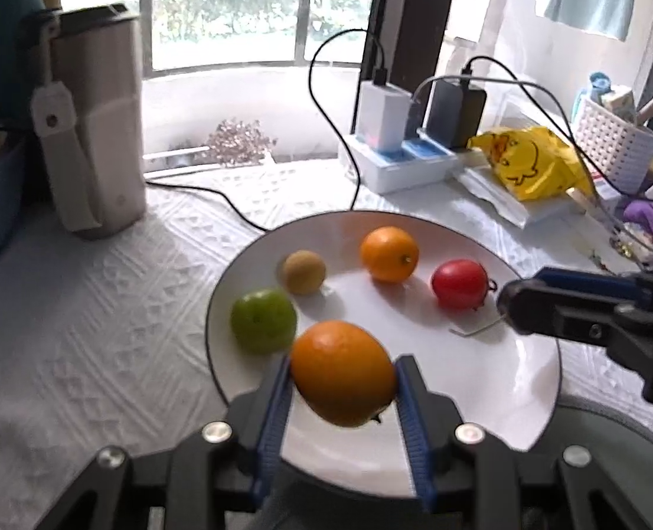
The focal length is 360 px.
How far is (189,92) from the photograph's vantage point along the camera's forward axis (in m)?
1.45

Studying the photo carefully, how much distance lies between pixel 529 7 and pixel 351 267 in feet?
6.86

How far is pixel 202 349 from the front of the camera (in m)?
0.18

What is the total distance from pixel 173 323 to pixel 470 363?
6.49 inches

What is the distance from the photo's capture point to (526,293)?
0.12 meters

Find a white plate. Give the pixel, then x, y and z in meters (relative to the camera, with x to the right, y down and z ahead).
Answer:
(514, 402), at (0.091, 0.067, 0.150)

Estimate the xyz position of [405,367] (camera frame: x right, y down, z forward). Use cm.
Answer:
(2.5, 3.2, 10.9)

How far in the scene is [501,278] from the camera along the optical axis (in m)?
0.20

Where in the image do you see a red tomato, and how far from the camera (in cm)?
(459, 284), 19.3 cm

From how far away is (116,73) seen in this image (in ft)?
0.56

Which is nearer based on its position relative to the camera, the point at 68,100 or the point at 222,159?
the point at 68,100

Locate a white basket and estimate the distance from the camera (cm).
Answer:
[617,143], 30.0 cm

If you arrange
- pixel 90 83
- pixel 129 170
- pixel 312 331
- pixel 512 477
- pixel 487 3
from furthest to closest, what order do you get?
pixel 487 3, pixel 129 170, pixel 90 83, pixel 312 331, pixel 512 477

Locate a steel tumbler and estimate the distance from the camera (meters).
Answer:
[98,119], 0.177 meters

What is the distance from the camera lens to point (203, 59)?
58.11 inches

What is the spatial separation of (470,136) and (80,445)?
1.296ft

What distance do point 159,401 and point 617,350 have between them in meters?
0.19

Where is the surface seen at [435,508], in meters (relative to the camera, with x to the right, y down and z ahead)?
(0.024, 0.054, 0.064)

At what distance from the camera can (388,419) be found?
15.2cm

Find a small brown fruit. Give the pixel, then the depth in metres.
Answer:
[304, 272], 0.196 metres

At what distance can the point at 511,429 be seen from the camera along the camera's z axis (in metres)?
0.13

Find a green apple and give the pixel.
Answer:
[263,321]

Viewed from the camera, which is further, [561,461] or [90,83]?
[90,83]
